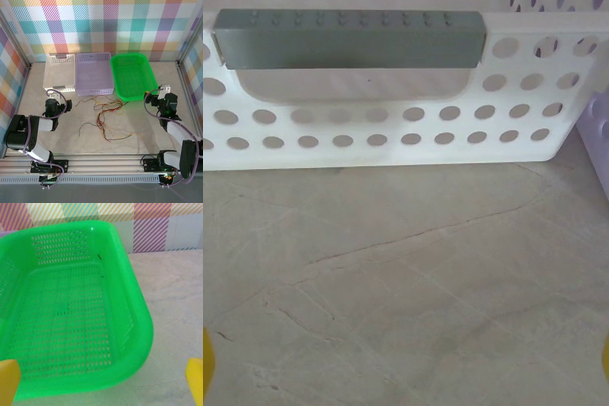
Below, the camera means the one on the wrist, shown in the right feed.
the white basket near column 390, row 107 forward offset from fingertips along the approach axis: 0.083 m
